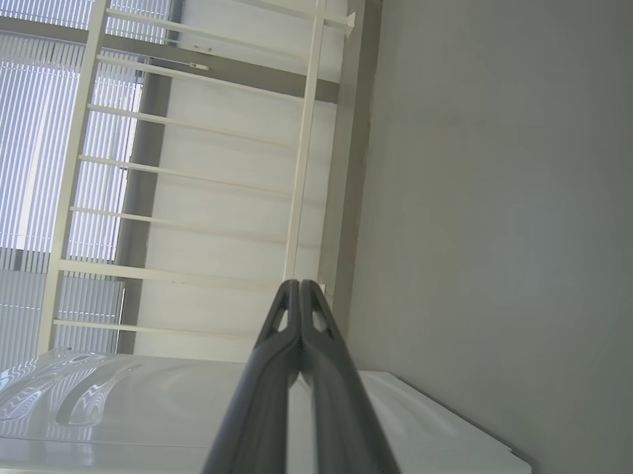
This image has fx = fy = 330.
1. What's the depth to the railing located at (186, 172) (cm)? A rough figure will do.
111 cm
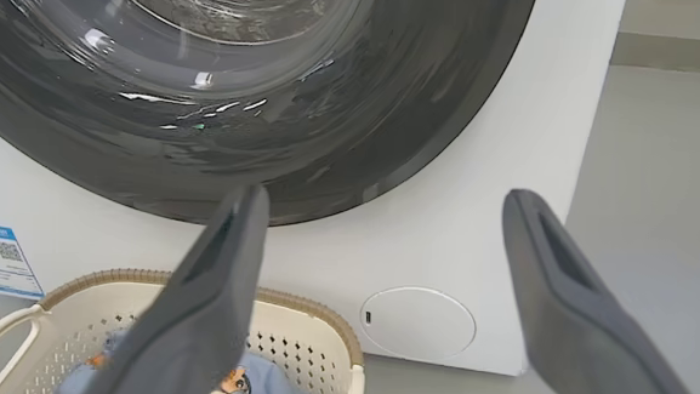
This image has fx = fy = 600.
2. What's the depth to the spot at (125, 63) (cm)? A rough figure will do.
44 cm
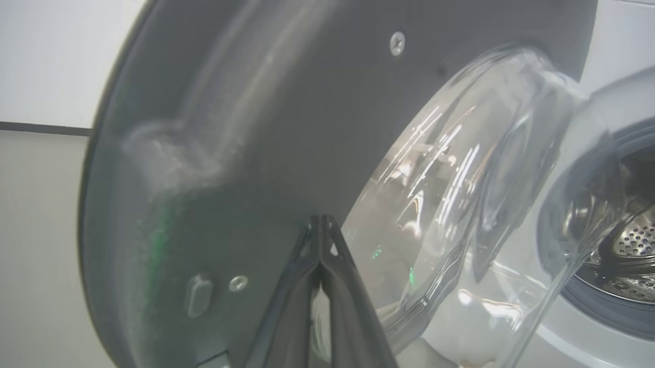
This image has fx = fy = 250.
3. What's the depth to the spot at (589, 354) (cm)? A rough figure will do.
37 cm
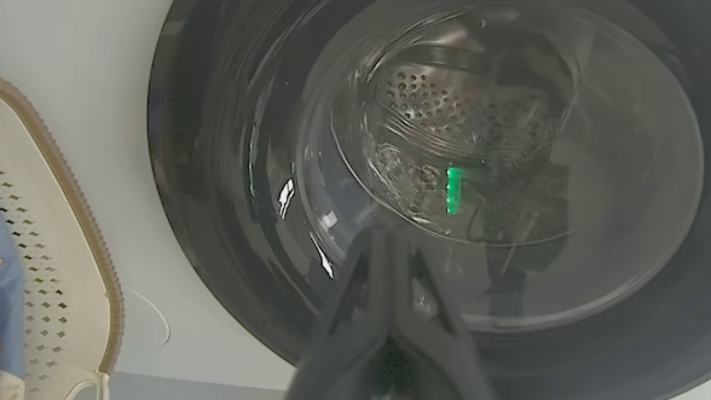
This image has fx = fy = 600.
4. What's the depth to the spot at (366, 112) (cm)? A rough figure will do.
47 cm
